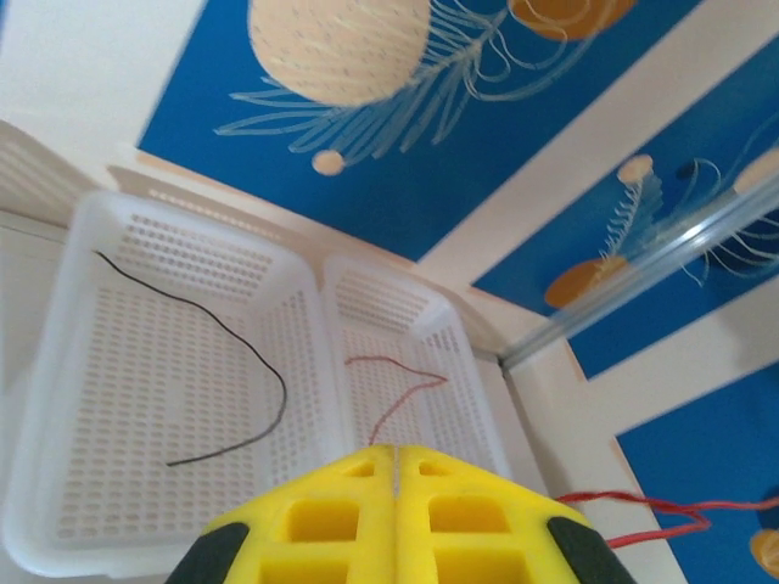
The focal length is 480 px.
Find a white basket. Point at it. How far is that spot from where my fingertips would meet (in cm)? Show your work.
Where the fingertips would meet: at (398, 469), depth ≈ 9.4 cm
White basket: at (141, 383), depth ≈ 48.5 cm
Ahead = object depth − fingertip depth = 48.5 − 9.4 = 39.1 cm
Right of the fingertips ≈ -25.5 cm
Down from the fingertips ≈ 6.0 cm
Distance = √(ahead² + right² + down²) = √(39.1² + (-25.5)² + 6.0²) = 47.1 cm
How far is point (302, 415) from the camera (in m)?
0.518
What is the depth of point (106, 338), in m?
0.488
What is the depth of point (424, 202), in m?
0.655
